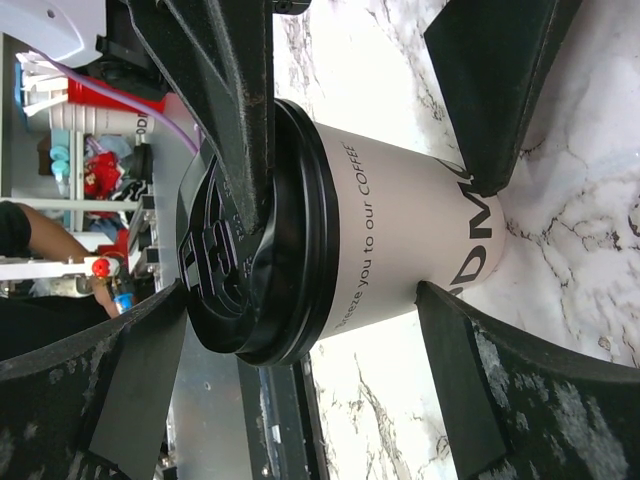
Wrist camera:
Depth comparison of pixel (x=217, y=368) and pixel (x=420, y=284): the farther is pixel (x=217, y=368).
The camera's distance to pixel (x=609, y=356) is greater than its distance to pixel (x=308, y=158) by 3.0 cm.
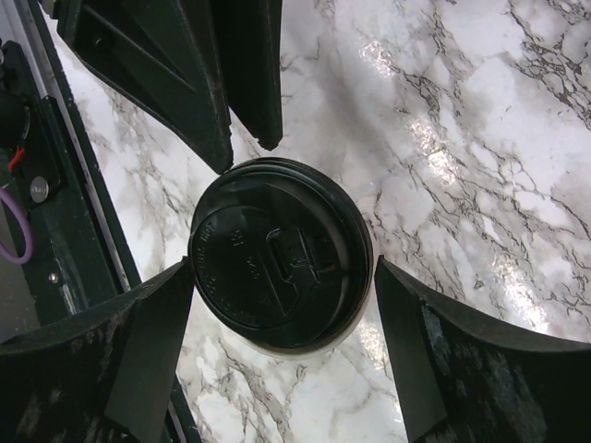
Depth comparison of pixel (x=297, y=314) and pixel (x=473, y=29): the farther is pixel (x=473, y=29).
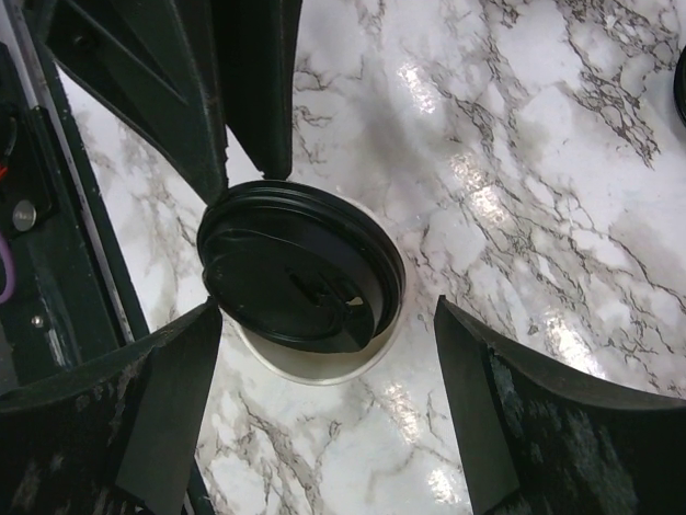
Depth comparison of pixel (x=219, y=323) and pixel (x=412, y=22): the farther is pixel (x=412, y=22).
